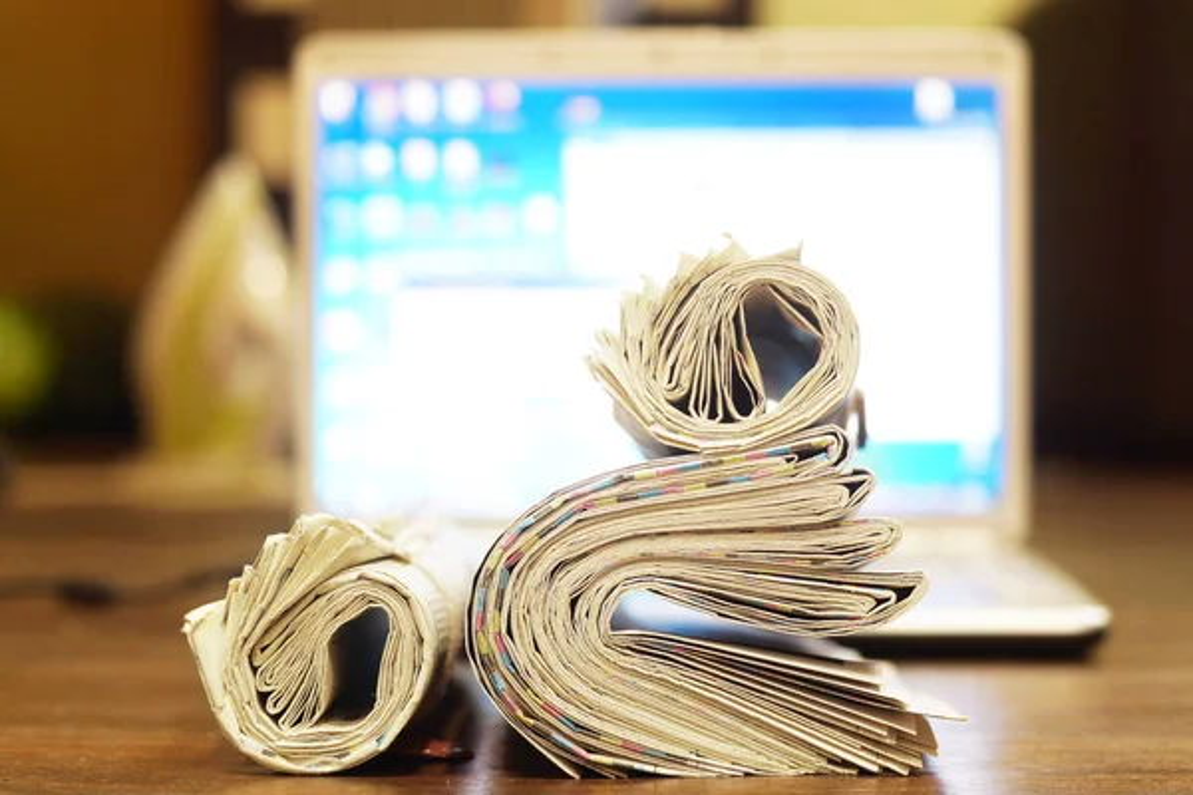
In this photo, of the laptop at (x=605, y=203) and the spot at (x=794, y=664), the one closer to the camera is the spot at (x=794, y=664).
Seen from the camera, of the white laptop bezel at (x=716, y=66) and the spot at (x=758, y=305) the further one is the white laptop bezel at (x=716, y=66).
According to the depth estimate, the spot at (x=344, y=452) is 0.99 m from the camera.
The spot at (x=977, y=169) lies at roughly 0.98 m from the camera.
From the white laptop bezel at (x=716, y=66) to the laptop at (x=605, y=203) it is 0.09 m.
